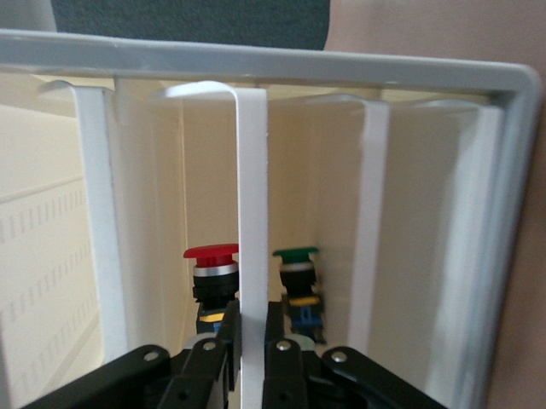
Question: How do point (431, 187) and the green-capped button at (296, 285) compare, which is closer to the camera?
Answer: point (431, 187)

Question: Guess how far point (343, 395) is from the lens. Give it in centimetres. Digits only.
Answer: 10.4

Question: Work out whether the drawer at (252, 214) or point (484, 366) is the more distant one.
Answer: point (484, 366)

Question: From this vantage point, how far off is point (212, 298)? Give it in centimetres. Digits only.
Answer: 18.2

